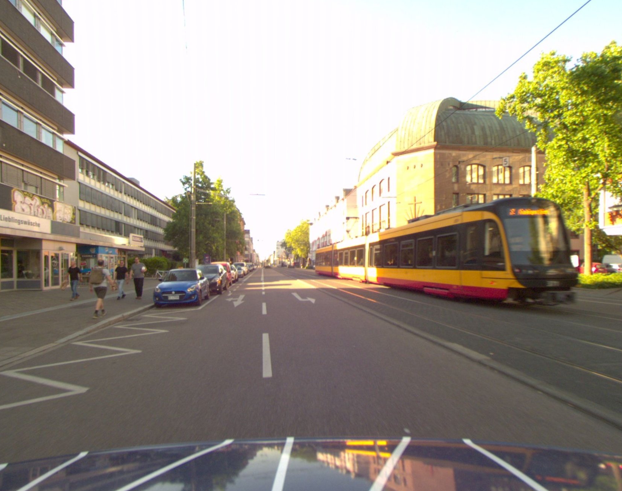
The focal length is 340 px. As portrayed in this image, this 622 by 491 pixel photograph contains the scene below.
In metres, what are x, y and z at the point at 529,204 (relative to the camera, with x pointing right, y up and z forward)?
(5.72, 1.05, 9.56)

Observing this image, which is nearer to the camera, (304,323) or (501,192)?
(304,323)

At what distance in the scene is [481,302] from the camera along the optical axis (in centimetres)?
1077

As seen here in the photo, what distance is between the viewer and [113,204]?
49.7 metres

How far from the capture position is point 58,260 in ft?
61.2

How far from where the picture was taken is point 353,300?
1378cm

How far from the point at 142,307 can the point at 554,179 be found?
28493 millimetres

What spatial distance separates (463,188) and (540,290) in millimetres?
39318

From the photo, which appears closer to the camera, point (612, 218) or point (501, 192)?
point (612, 218)

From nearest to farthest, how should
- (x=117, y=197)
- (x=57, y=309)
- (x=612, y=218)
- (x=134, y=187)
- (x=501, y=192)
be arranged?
(x=57, y=309), (x=612, y=218), (x=501, y=192), (x=117, y=197), (x=134, y=187)

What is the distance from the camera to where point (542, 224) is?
11304 mm

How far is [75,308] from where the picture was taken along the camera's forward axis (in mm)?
12356

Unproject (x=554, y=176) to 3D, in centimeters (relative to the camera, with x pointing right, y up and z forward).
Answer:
(1764, 489, 2660)

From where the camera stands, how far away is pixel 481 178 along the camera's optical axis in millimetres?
45906

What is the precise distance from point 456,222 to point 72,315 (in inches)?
526

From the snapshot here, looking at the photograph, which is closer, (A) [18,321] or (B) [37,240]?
(A) [18,321]

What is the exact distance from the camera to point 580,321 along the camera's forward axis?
935cm

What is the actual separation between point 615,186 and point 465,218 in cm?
1628

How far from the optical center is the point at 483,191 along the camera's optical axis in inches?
1793

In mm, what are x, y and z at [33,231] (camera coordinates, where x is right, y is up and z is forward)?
(-14131, 698, 16656)

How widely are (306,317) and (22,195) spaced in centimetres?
1660

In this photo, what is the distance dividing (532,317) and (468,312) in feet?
5.32

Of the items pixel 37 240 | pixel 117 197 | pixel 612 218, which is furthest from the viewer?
pixel 117 197
